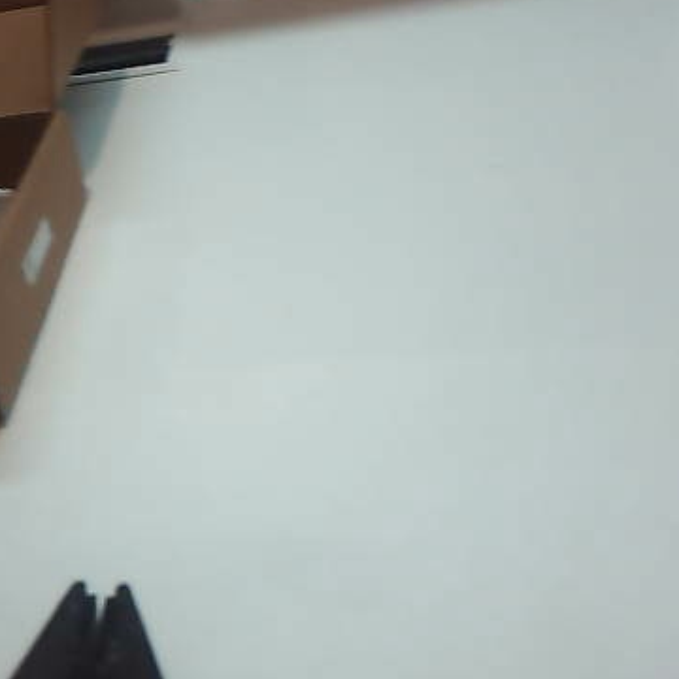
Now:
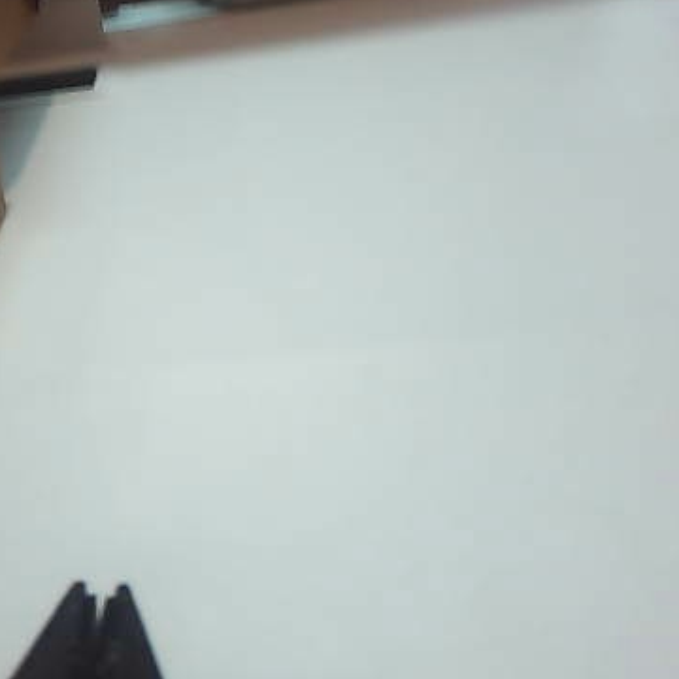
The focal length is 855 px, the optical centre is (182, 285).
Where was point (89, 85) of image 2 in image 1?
[163, 58]
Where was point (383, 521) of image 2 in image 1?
[458, 539]
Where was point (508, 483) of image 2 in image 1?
[580, 506]
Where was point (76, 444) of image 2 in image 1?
[164, 447]
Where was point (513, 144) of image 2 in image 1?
[597, 133]
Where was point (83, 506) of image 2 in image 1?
[173, 511]
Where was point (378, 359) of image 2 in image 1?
[454, 369]
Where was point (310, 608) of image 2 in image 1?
[387, 622]
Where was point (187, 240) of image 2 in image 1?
[264, 235]
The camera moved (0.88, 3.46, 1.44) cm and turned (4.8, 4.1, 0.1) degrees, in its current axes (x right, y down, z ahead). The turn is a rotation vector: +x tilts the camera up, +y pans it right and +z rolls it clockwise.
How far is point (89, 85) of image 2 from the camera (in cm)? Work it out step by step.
In image 1: (163, 58)
Lens distortion: small
With the camera's turn undone = (163, 58) rotated by (-4.8, -4.1, -0.1) degrees = (102, 133)
Disparity in y = 133 − 85 = 48 px
Pixels from centre = 133 − 285 = -152 px
Depth = (focal length × move down − pixels from centre × move ahead) ÷ disparity = (855 × 3.46 − (-152) × 1.44) ÷ 48 = (2958.3 − (-218.88)) ÷ 48 = 3177.18 ÷ 48 = 66.2 cm
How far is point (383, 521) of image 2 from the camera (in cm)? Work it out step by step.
In image 1: (458, 539)
Lens distortion: small
With the camera's turn undone = (458, 539) rotated by (-4.8, -4.1, -0.1) degrees = (399, 613)
Disparity in y = 613 − 521 = 92 px
Pixels from centre = 613 − 285 = 328 px
Depth = (focal length × move down − pixels from centre × move ahead) ÷ disparity = (855 × 3.46 − 328 × 1.44) ÷ 92 = (2958.3 − 472.32) ÷ 92 = 2485.98 ÷ 92 = 27.0 cm
